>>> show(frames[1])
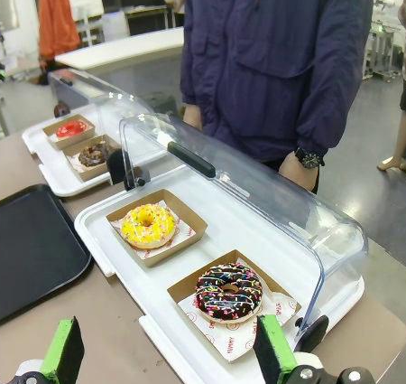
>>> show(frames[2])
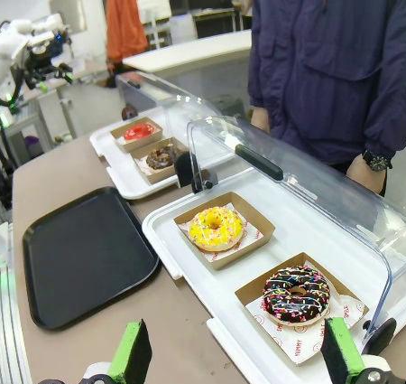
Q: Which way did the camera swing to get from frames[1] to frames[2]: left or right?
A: left
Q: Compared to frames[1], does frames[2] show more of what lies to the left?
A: yes
